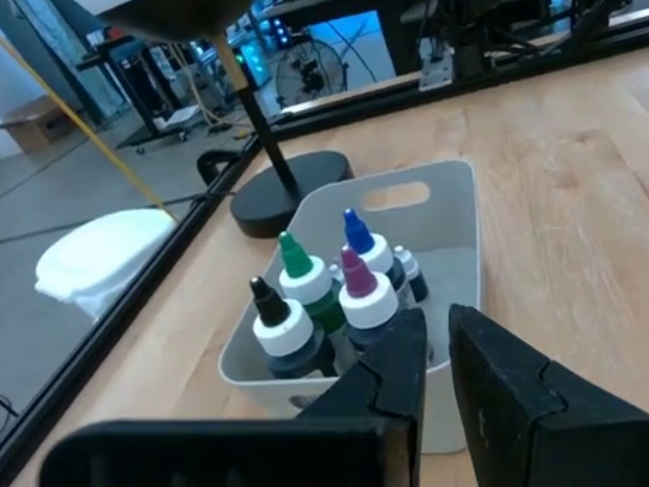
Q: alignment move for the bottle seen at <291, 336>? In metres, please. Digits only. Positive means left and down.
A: (0.059, 0.067)
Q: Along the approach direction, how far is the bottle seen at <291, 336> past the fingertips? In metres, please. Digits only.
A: 0.099
